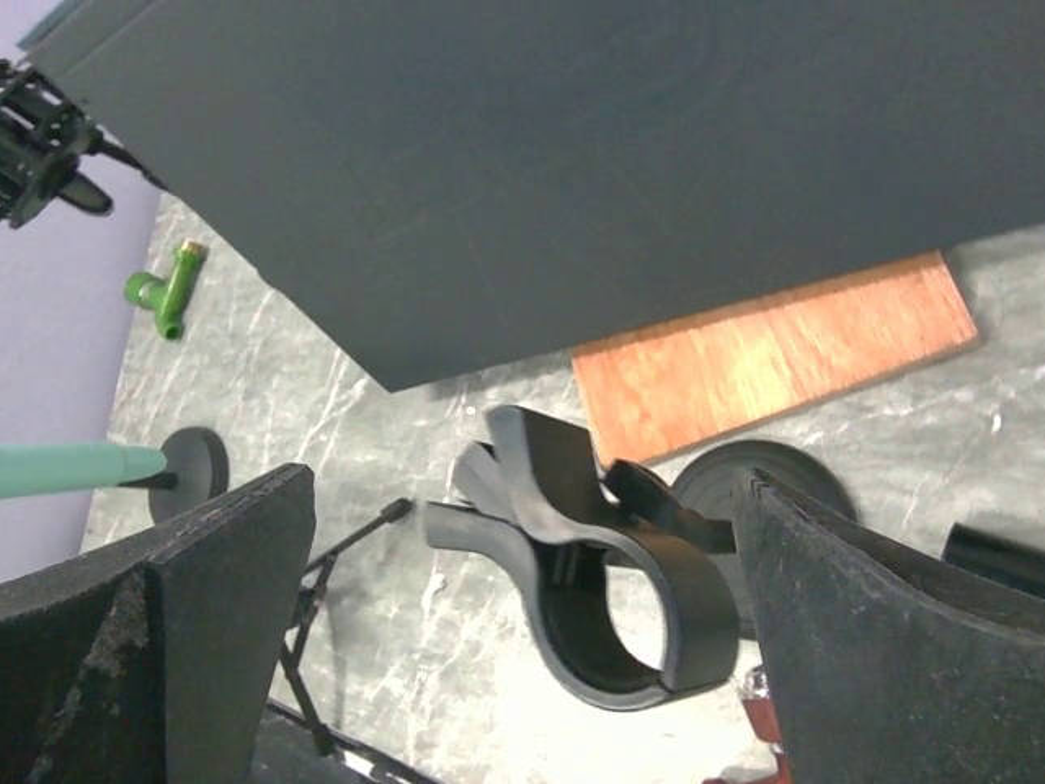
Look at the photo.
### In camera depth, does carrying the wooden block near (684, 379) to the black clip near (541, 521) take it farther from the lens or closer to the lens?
closer

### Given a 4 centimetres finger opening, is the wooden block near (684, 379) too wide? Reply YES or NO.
YES

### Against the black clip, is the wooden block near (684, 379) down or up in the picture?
up

